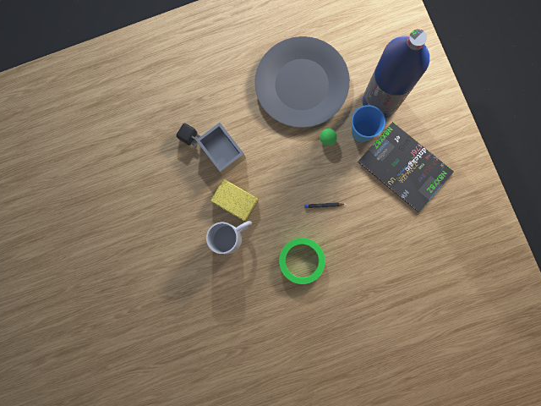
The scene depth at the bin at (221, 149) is 106.4 cm.
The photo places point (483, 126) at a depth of 179.5 cm.
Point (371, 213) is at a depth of 103.4 cm.
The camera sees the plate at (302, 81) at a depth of 107.5 cm.
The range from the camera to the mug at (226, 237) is 103.8 cm.
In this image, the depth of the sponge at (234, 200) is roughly 102.0 cm.
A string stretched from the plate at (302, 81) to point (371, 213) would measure 35.8 cm.
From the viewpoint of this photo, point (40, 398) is 101.5 cm away.
